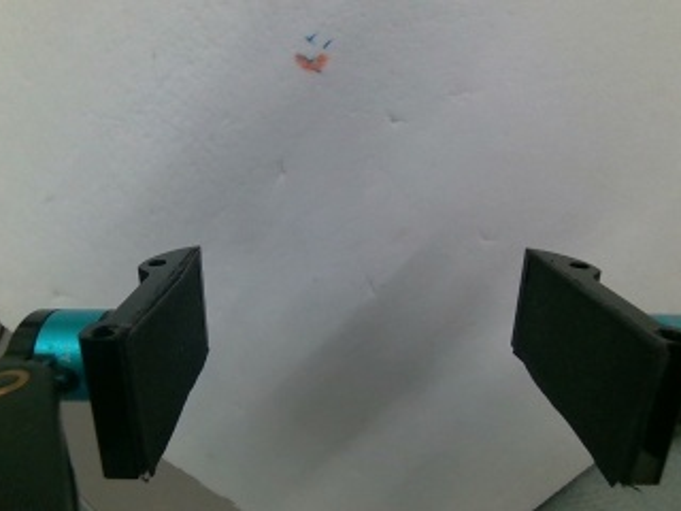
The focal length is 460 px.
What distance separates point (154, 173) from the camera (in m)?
0.140

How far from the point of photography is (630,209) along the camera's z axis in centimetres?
12.9

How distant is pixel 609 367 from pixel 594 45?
0.295ft

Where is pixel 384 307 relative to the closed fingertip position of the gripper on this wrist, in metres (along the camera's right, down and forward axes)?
(0.010, 0.008, 0.025)

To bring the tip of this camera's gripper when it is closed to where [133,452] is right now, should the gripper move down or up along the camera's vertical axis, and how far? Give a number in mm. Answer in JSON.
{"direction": "down", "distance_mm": 22}

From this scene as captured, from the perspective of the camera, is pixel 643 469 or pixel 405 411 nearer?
pixel 643 469

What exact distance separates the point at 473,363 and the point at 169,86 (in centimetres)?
12.3

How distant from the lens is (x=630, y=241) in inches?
5.14

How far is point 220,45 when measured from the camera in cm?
13.2

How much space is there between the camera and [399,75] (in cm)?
12.9

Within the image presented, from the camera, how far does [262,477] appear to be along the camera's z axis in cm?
15.1

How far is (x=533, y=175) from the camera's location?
0.426 feet

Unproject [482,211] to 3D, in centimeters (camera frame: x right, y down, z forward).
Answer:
(4.0, -1.2, 13.2)

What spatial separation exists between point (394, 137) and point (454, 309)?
53mm

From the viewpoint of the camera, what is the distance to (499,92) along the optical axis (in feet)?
0.418

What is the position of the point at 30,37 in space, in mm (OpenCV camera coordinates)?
(-97, -68, 138)

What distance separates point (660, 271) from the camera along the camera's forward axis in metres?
0.131

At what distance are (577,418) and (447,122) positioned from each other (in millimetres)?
81

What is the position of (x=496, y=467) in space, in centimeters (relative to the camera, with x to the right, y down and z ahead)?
(4.8, 6.5, 14.4)

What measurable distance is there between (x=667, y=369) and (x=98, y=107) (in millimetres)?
153

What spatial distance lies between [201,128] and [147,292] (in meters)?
0.073

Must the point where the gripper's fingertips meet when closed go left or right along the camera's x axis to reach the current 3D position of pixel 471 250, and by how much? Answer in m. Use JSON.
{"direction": "right", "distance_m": 0.034}

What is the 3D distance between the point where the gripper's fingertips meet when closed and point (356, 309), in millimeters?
27
